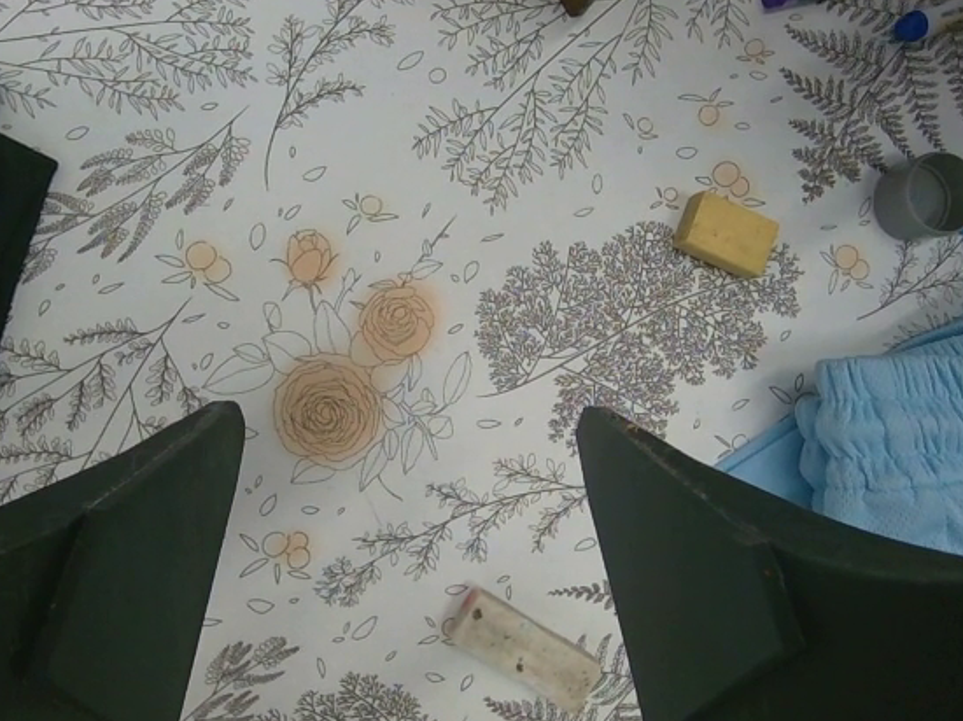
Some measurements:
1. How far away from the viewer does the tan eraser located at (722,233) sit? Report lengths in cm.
25
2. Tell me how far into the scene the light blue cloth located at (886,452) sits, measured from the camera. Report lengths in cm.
23
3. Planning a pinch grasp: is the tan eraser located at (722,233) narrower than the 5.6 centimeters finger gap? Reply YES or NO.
YES.
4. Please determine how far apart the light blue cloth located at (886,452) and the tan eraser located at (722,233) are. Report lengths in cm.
9
